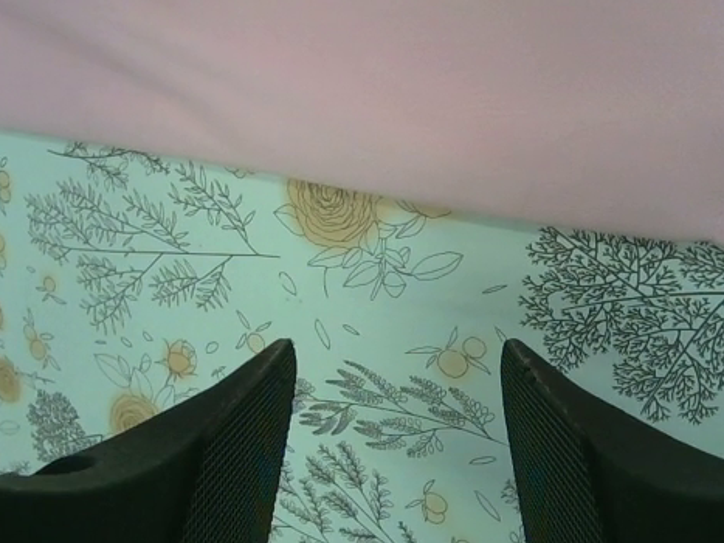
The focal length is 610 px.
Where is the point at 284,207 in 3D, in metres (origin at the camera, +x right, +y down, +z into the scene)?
(-0.030, -0.025, 0.242)

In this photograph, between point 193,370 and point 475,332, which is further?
point 193,370

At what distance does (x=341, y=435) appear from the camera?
25.2 centimetres

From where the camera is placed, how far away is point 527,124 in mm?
190

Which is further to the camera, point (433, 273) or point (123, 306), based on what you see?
point (123, 306)

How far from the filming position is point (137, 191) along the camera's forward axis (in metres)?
0.279

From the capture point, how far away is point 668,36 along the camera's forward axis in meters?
0.166

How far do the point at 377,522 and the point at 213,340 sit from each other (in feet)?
0.347

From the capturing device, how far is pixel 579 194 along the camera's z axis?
0.187 m

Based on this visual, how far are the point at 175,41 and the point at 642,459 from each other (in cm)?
23.4

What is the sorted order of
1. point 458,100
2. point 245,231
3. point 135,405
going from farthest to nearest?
point 135,405, point 245,231, point 458,100

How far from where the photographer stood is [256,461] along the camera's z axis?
0.111m

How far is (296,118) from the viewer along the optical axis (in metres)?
0.230

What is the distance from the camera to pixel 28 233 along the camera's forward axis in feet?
1.058

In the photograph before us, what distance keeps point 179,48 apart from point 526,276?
0.532 ft

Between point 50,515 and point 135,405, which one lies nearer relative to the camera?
point 50,515

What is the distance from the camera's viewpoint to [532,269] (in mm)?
199

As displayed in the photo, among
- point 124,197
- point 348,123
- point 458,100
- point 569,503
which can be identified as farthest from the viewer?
point 124,197

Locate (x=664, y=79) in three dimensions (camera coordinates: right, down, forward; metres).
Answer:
(0.087, -0.055, 0.169)

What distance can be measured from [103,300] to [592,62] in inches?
9.66

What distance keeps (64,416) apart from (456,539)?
0.227 metres

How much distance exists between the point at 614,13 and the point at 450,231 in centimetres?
8.4

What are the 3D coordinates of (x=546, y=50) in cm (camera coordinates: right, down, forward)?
(5.7, -6.8, 18.3)
